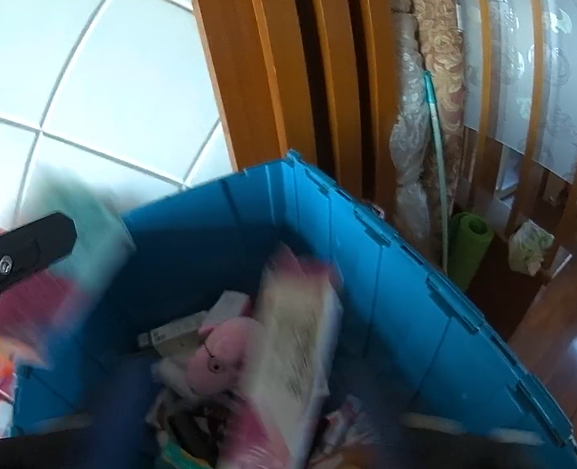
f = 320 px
When the spot at column 110, row 339 and the spot at column 469, row 345 are compared by distance to the camera, the closer is the spot at column 469, row 345.
Seen from the camera, the spot at column 51, row 87 lies at a depth of 44 centimeters.
Seen from the camera, of the spot at column 117, row 62 and the spot at column 435, row 297 the further one is the spot at column 117, row 62.
From where the picture was taken, the spot at column 396, row 352 is about 32 centimeters away.
The distance between the lens and the spot at column 155, row 142 is 62 centimeters.
The direct distance between the spot at column 155, row 142 and the spot at column 110, row 339 works out to 42 centimeters.
